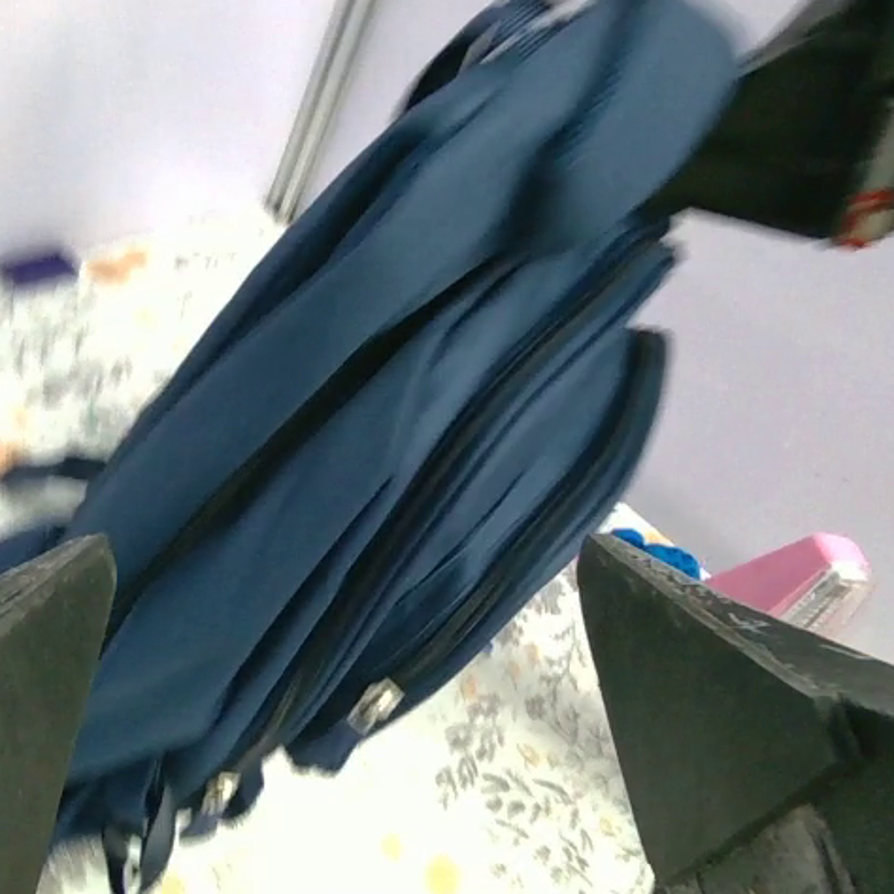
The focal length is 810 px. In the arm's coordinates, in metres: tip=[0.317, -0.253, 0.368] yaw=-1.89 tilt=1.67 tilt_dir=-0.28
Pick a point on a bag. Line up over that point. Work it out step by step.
Bag: at (363, 478)
Spot straight below the gripper: (153, 837)
Offset right in the image: about 0.016 m
Offset up in the image: about 0.046 m
Image right, in the arm's axes = (cos(yaw), sin(yaw)) = (cos(-1.89), sin(-1.89)) = (-0.314, -0.949)
Image up, in the arm's axes = (-sin(yaw), cos(yaw)) = (0.949, -0.314)
Move = offset right * image right + offset up * image up = 0.016 * (-0.314, -0.949) + 0.046 * (0.949, -0.314) = (0.039, -0.030) m
New position = tip + move = (0.317, -0.253) + (0.039, -0.030) = (0.356, -0.283) m
Length of the move = sqrt(0.039^2 + (-0.030)^2) = 0.049 m
Already lined up (within 0.02 m)? 0.049 >= 0.02, so no
